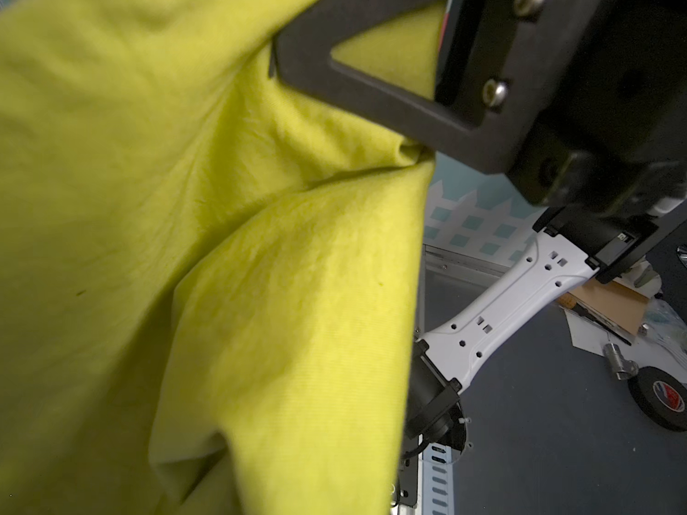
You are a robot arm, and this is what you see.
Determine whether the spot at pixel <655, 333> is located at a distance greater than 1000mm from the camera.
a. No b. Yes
a. No
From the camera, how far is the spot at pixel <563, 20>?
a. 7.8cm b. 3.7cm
a. 7.8cm
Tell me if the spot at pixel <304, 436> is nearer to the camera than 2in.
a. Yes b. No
b. No
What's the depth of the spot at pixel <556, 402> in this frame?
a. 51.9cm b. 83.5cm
a. 51.9cm
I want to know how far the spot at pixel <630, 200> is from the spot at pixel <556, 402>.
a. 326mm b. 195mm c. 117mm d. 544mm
d. 544mm
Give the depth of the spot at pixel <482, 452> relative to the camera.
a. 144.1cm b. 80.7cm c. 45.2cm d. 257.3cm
c. 45.2cm
